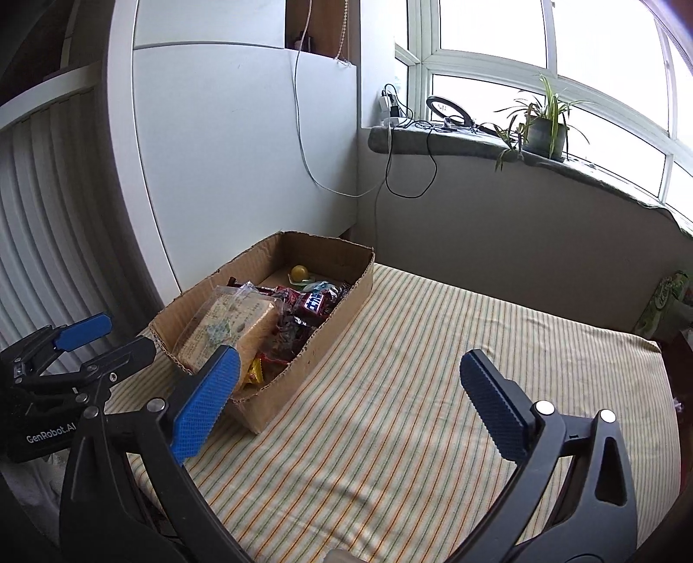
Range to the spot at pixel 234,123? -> About 14.2in
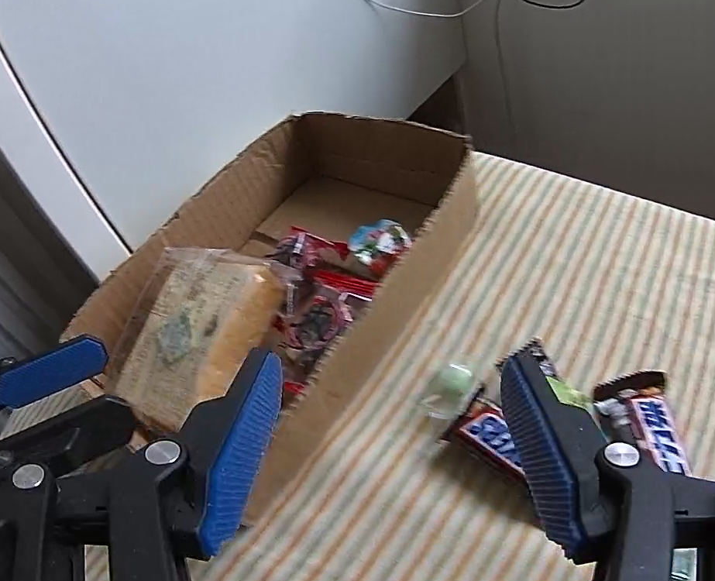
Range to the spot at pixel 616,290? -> About 10.3in
